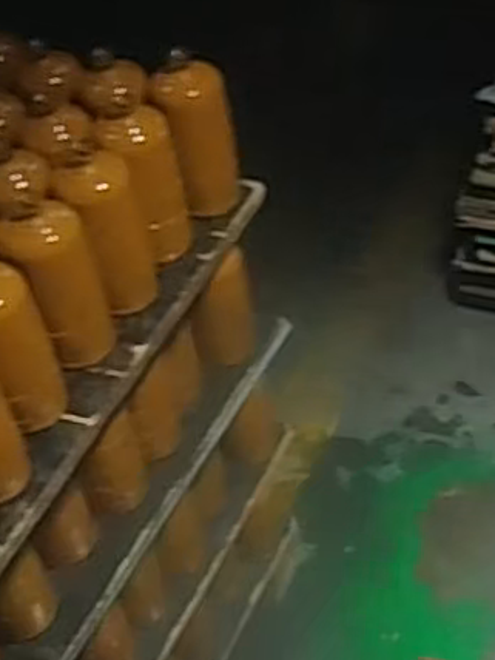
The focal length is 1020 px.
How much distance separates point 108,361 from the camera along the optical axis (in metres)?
1.05

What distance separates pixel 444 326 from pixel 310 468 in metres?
0.41

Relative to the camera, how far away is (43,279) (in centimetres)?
98.9

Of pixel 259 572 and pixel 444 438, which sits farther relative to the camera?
pixel 444 438

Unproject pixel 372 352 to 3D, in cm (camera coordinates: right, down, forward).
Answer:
(24.9, 4.5, 202.2)

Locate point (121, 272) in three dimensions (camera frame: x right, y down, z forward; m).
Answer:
(-0.130, -0.058, 1.068)

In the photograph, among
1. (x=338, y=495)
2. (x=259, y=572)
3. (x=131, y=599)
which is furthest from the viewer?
(x=338, y=495)

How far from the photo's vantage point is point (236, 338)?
4.241 ft

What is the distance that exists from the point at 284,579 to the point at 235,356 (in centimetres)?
46.0

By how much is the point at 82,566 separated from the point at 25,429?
241 mm

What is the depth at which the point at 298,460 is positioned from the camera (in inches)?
69.93

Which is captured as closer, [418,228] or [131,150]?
[131,150]

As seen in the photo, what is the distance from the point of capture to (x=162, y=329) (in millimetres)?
1093

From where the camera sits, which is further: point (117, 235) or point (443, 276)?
point (443, 276)

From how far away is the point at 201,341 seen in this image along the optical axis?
1.26 metres

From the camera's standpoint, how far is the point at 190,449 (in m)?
1.27

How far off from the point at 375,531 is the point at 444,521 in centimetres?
14.1

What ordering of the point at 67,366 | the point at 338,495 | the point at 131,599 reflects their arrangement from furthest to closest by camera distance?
1. the point at 338,495
2. the point at 131,599
3. the point at 67,366

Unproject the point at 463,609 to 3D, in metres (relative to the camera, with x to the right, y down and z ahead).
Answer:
(0.341, 0.441, 1.556)

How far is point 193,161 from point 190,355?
0.23 metres

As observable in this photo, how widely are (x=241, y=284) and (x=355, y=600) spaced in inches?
24.89

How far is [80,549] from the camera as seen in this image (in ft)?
3.70

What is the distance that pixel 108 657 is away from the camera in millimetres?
1197
